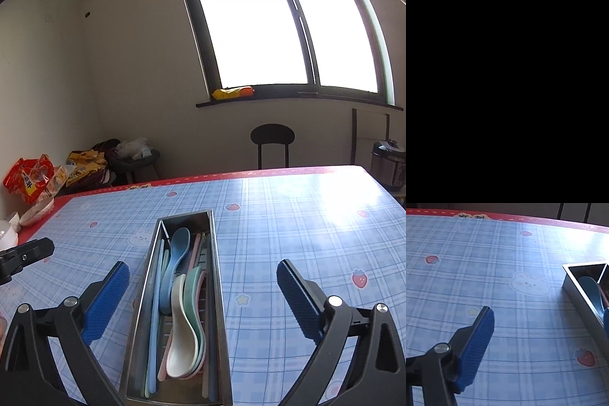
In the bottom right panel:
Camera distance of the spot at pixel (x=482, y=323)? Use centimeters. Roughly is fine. roughly 10cm
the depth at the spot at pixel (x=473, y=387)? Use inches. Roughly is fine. roughly 8in
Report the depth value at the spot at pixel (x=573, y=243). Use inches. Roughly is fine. roughly 17in
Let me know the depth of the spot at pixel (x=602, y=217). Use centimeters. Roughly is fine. roughly 117cm
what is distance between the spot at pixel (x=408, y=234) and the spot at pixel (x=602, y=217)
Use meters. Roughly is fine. roughly 1.27m
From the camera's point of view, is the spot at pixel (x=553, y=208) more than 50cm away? yes
